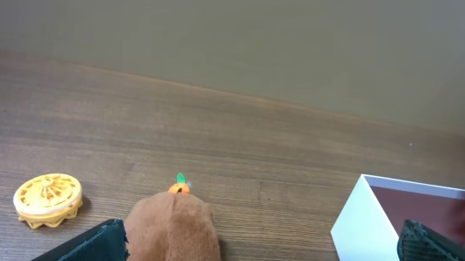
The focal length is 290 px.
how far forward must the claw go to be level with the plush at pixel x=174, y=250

That'd be 6.3 cm.

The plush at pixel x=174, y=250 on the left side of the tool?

Yes.

